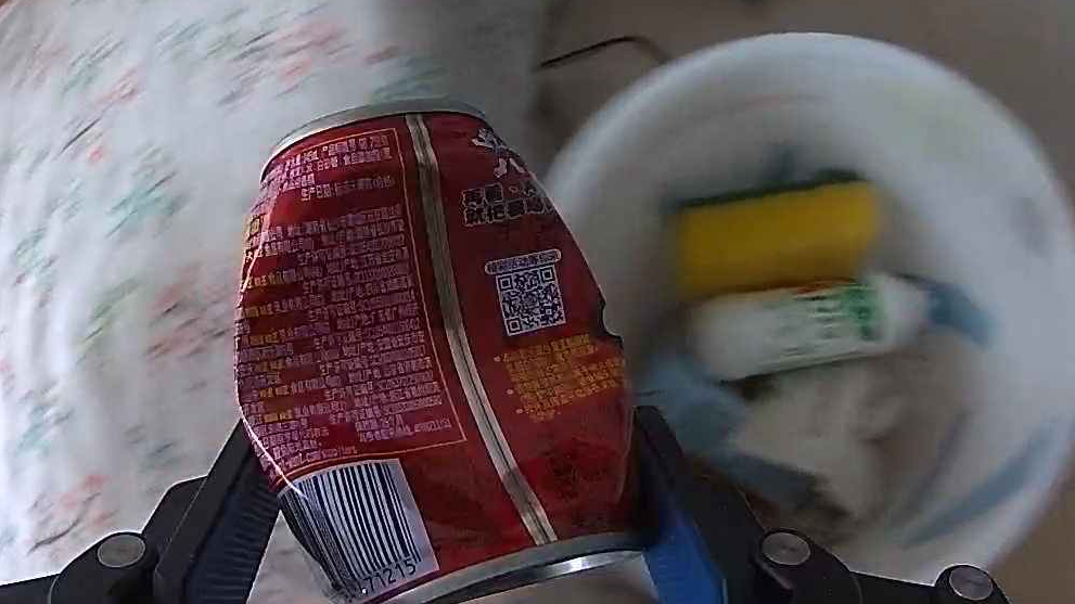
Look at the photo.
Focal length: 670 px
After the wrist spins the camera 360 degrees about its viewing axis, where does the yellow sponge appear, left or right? right
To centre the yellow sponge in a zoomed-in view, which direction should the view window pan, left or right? right
